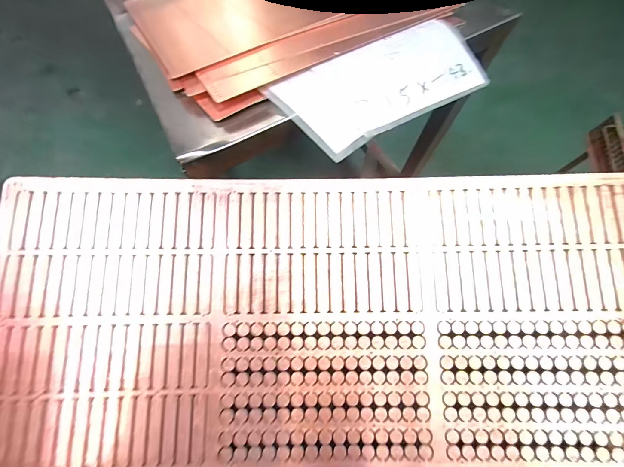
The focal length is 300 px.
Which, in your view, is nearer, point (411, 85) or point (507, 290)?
point (507, 290)

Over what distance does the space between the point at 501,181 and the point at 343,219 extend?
5.93 inches

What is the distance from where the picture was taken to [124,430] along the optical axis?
0.24 metres

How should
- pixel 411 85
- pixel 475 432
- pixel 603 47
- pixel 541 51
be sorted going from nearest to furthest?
pixel 475 432, pixel 411 85, pixel 603 47, pixel 541 51

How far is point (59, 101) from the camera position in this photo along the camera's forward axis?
4.079 feet

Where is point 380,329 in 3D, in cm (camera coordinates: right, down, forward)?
(6.0, 8.4, 25.8)

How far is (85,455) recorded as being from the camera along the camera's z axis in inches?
9.22

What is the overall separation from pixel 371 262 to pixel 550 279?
0.507ft

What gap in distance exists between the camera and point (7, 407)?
0.23 meters

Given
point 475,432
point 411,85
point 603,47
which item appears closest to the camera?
point 475,432

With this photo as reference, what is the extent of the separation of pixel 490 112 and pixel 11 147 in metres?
2.08

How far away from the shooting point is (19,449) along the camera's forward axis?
0.759ft

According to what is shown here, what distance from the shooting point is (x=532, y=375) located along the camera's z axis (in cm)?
24.6

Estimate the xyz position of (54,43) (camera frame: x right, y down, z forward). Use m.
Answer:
(-1.212, -0.896, 1.392)

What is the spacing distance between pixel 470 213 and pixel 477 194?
19 millimetres

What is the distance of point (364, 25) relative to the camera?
441 millimetres

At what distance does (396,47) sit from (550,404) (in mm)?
442

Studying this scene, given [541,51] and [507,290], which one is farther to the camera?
[541,51]

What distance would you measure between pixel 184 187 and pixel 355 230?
0.537ft

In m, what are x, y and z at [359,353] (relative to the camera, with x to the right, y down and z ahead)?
(0.041, 0.103, 0.255)

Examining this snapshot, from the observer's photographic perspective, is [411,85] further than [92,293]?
Yes

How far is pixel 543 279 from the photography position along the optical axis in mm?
258

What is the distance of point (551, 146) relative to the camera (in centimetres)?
129.9
